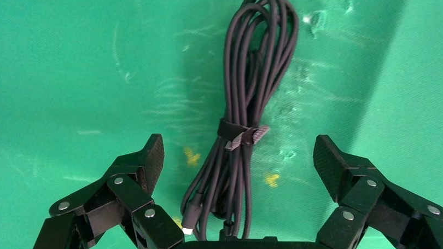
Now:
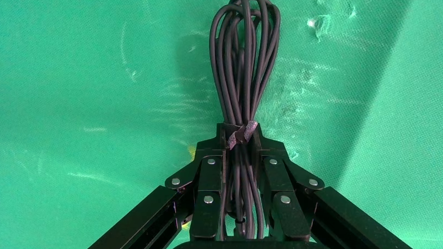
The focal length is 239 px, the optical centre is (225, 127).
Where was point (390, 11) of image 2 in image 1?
[388, 5]
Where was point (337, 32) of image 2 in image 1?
[333, 28]
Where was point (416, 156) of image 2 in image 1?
[416, 153]
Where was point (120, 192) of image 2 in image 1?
hidden
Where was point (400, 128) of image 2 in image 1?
[400, 125]
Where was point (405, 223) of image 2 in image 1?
hidden
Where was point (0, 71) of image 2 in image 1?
out of view
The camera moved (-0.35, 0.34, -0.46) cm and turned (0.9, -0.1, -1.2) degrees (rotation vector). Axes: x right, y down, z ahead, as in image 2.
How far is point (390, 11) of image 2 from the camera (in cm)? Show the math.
Match in image 1: (388, 5)
Lens distortion: small
Corrected for the turn = (388, 5) rotated by (-0.9, 0.1, 1.2) degrees = (390, 13)
Disparity in y = 13 − 11 = 2 px, too small to triangulate
Depth by eye ≈ 16.7 cm
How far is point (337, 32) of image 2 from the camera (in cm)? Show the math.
Match in image 1: (333, 28)
Lens distortion: small
Corrected for the turn = (333, 28) rotated by (-0.9, 0.1, 1.2) degrees = (335, 35)
Disparity in y = 35 − 32 = 3 px, too small to triangulate
Depth by eye ≈ 17.4 cm
